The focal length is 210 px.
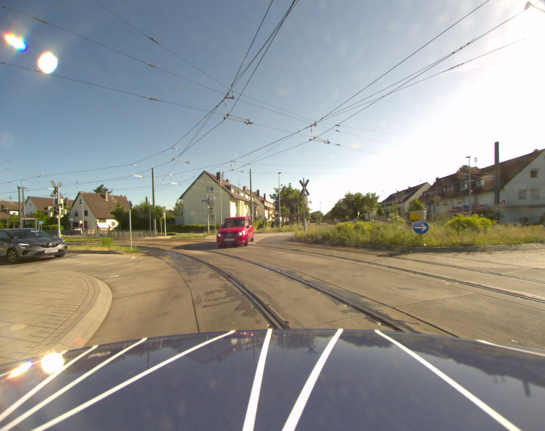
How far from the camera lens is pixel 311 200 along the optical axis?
58.6 meters

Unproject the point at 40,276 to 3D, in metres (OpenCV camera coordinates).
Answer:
(-7.41, 1.96, 6.48)

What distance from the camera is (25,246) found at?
926cm

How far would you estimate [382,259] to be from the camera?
7.89 metres

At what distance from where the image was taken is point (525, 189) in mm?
29965

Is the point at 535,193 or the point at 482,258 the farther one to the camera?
the point at 535,193

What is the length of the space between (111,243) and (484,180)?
166ft

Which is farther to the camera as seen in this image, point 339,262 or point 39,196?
point 39,196

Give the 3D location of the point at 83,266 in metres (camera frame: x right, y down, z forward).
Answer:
(-8.11, 2.20, 8.76)

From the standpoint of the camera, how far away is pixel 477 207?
33.3 metres

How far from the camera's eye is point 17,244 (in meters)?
9.30

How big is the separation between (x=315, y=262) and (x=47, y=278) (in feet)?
28.7

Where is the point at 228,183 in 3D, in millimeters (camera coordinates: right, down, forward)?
(-10313, -7288, 49000)

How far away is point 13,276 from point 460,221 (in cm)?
1851

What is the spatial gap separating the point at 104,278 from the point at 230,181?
4637cm

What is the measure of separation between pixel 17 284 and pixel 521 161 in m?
50.8

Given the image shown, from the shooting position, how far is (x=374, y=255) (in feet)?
28.7

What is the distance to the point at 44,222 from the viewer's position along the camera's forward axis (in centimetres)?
4094

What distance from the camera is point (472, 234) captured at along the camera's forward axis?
882 cm

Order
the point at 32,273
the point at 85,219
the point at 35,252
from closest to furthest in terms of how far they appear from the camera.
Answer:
1. the point at 32,273
2. the point at 35,252
3. the point at 85,219

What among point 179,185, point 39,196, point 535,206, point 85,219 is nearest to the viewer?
point 179,185

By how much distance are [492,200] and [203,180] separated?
48.3 meters
